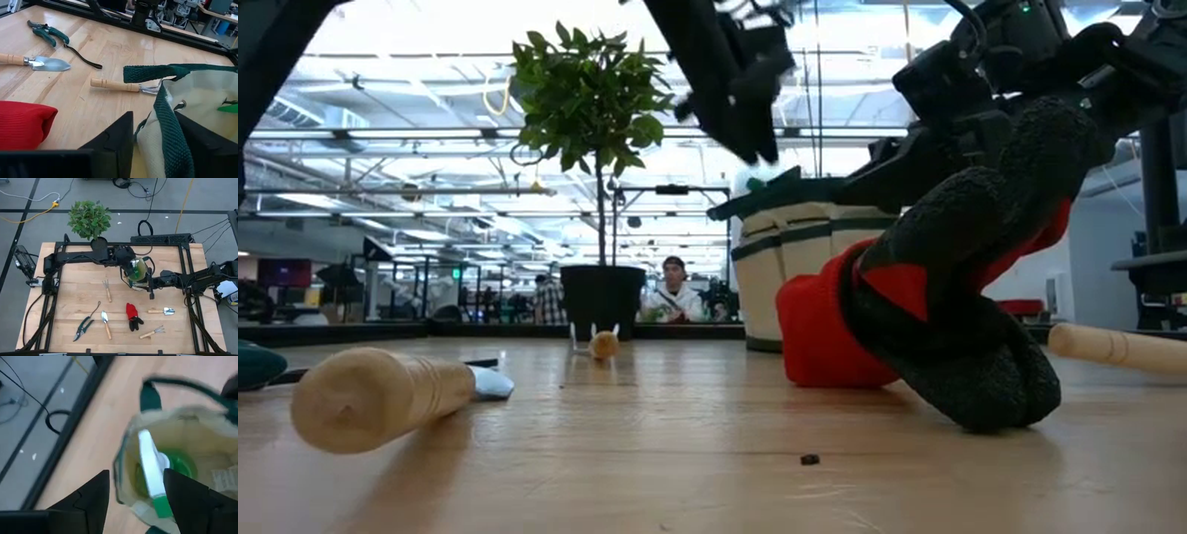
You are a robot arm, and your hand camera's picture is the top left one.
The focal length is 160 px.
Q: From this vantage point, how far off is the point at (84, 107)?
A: 27.0 cm
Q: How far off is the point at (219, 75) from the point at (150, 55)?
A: 34.1 cm
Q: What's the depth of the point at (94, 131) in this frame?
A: 24.0 cm
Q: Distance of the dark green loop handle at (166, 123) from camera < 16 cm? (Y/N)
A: Y
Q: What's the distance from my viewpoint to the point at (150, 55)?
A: 45.6 cm
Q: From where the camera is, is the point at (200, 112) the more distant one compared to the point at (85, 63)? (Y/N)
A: N
